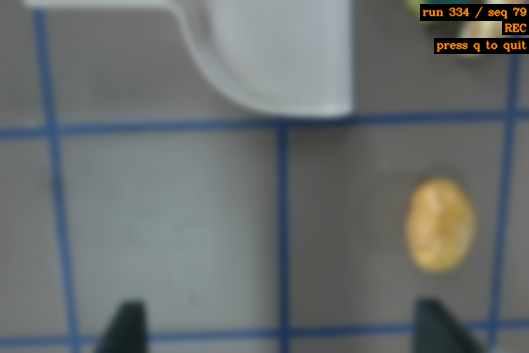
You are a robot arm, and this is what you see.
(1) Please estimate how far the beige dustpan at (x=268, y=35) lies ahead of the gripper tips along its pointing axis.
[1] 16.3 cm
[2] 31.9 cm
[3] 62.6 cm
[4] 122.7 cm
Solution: 2
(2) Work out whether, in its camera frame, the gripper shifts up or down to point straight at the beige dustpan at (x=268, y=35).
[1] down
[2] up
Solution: 2
